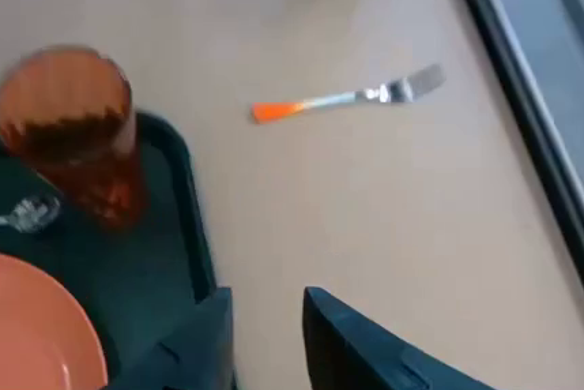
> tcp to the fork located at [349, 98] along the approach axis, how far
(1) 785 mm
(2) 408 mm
2
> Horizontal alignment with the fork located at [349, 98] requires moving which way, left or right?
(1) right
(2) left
1
